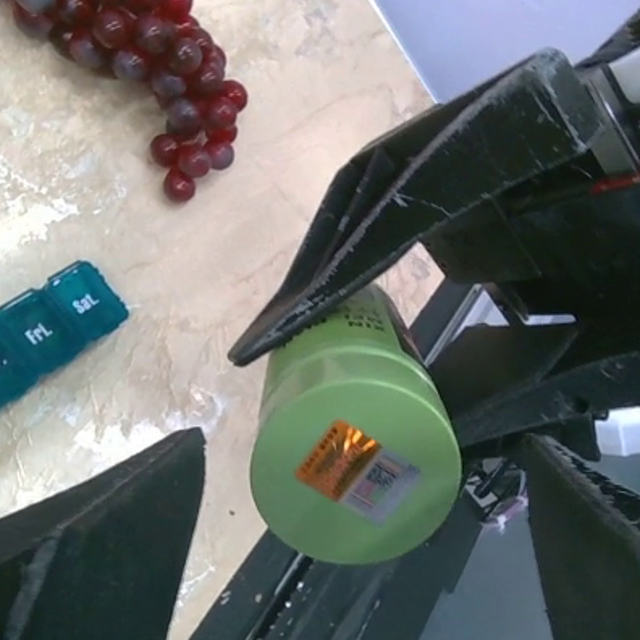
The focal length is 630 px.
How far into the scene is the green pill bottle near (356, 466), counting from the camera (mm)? 146
